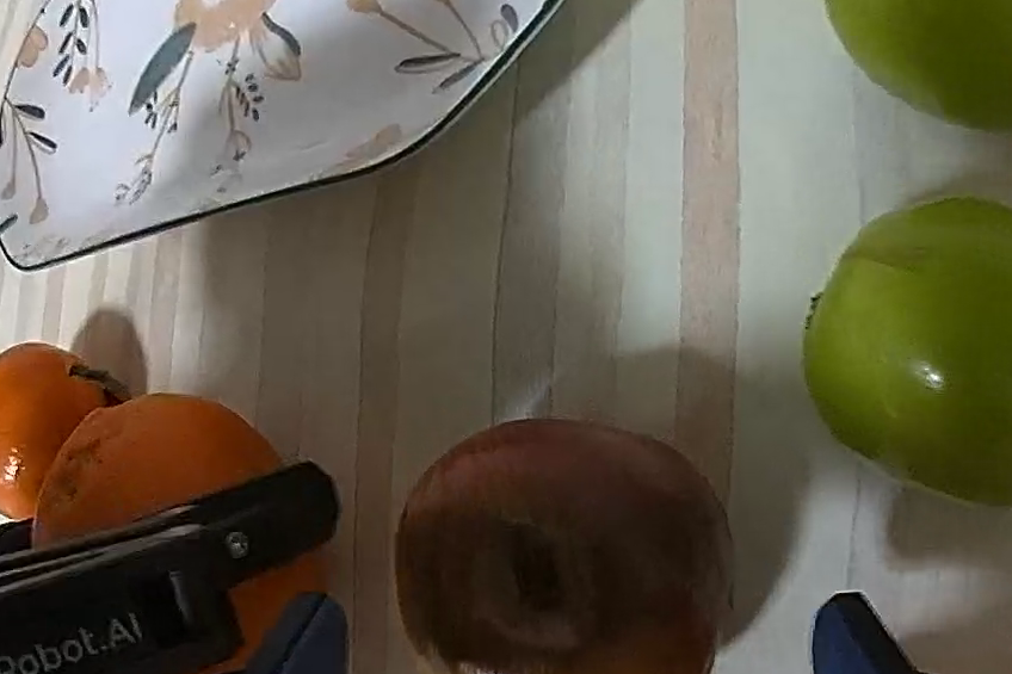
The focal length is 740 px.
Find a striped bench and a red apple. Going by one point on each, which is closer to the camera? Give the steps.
Striped bench: pixel (702, 195), depth ≈ 15.6 cm
Red apple: pixel (565, 582), depth ≈ 10.8 cm
Compare the depths: 10.8 < 15.6
Closer to the camera: red apple
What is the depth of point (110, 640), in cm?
7.9
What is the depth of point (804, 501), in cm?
14.6
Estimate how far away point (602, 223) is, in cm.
16.4
